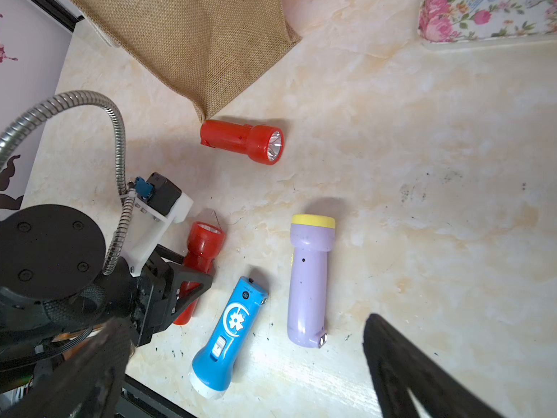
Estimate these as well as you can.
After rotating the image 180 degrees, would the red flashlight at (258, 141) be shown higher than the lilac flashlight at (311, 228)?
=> no
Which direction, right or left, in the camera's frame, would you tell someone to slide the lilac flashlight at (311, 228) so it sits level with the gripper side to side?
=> left
